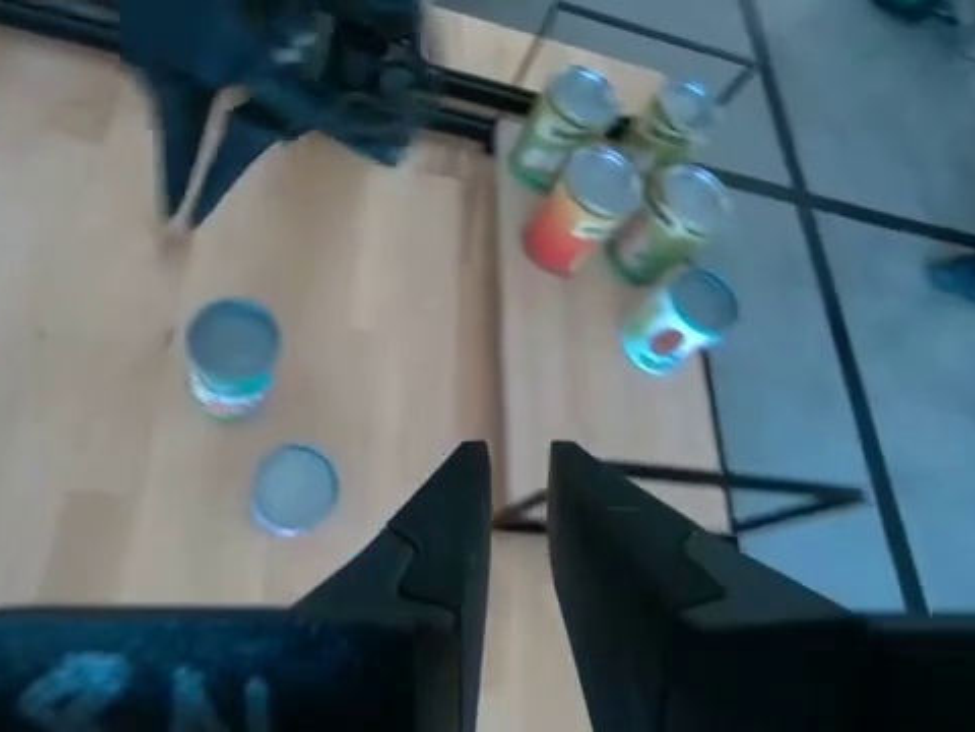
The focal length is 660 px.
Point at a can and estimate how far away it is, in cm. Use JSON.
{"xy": [596, 196], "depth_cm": 53.2}
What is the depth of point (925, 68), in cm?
294.8
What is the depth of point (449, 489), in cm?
8.4
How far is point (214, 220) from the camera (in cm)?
58.3
